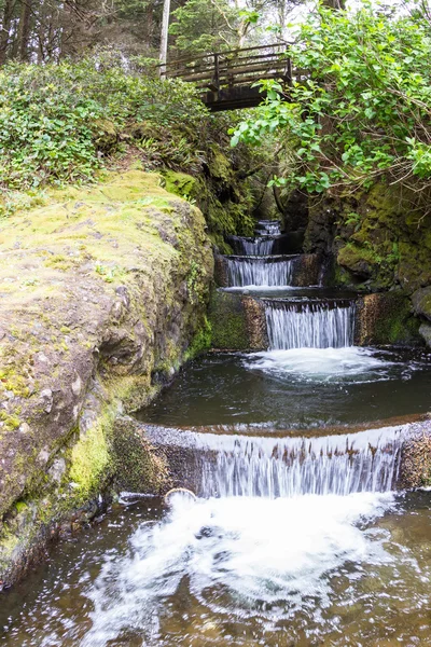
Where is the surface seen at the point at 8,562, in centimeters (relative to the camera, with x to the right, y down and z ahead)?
(-158, 182, 368)

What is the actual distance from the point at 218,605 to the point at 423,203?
8.90 m

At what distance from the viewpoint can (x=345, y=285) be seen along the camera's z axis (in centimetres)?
1305

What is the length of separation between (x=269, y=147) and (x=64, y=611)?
23.0 meters

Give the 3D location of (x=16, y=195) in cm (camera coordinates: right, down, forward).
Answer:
(-363, -233, 883)

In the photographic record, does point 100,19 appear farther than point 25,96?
Yes

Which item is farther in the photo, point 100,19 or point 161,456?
point 100,19

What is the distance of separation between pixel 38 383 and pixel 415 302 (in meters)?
7.97

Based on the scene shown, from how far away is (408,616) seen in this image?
3.46 meters

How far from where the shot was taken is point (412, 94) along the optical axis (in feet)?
21.5

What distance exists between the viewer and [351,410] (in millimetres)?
6453

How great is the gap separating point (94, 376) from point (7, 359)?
4.88ft

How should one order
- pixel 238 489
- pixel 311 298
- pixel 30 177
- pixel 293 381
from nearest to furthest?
pixel 238 489
pixel 293 381
pixel 30 177
pixel 311 298

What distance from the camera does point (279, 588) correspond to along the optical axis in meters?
3.86

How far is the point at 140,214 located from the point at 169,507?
5191 mm

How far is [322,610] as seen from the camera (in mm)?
3574

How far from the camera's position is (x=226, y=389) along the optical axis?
739 cm

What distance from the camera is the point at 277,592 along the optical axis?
3807 millimetres

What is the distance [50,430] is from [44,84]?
9920 mm

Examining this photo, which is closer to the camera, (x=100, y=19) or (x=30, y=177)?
(x=30, y=177)

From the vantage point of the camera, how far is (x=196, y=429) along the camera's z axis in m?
5.39

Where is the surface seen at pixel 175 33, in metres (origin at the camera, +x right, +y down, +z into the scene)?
(-1.98, -14.16, 23.64)

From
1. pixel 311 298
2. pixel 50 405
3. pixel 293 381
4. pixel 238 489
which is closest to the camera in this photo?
pixel 50 405
